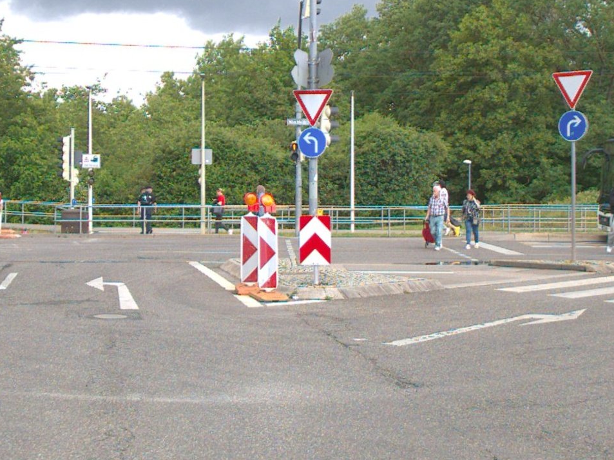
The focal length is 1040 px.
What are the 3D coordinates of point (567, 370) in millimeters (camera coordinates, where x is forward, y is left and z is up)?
(9980, -2433, -1252)

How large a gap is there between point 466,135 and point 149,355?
70.4 meters

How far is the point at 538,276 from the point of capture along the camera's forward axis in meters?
19.8

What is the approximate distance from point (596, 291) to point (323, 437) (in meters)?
11.5

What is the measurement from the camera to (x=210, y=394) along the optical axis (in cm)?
818

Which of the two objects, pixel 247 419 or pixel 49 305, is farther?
pixel 49 305

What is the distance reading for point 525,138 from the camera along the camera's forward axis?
236ft

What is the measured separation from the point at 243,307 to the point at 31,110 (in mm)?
39620

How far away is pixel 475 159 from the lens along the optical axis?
7113 cm

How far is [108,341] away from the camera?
36.4 ft

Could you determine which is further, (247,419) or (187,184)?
(187,184)

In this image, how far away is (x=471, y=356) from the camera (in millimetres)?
10457

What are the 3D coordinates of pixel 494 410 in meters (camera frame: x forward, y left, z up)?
(7.97, -1.41, -1.30)

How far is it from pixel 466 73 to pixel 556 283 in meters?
57.3

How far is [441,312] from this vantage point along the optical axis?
568 inches

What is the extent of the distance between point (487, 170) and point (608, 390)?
62.3 meters

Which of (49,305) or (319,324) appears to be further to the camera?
(49,305)

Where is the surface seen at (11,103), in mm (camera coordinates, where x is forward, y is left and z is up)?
(49830, 14408, 5861)

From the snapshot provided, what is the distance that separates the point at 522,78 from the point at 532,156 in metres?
5.04

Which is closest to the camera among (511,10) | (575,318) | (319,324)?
(319,324)

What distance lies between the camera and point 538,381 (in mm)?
9233

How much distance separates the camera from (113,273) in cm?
1956

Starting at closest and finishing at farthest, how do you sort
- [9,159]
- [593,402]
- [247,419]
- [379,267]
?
[247,419] → [593,402] → [379,267] → [9,159]
